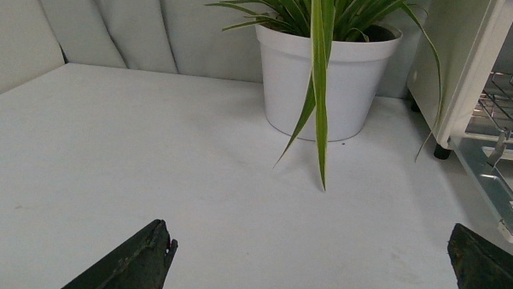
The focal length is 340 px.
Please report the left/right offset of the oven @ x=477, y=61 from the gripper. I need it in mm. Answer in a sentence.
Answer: I need to move sideways to line up with the oven @ x=477, y=61, and the move is 188 millimeters to the right.
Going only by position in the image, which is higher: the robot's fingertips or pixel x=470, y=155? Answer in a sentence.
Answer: Pixel x=470, y=155 is higher in the image.
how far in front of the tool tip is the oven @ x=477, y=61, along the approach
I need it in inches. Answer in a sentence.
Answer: Along where the gripper points, the separation between its tips and the oven @ x=477, y=61 is 10.1 inches.
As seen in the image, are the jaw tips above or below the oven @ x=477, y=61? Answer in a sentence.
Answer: The jaw tips appear below the oven @ x=477, y=61 in the image.
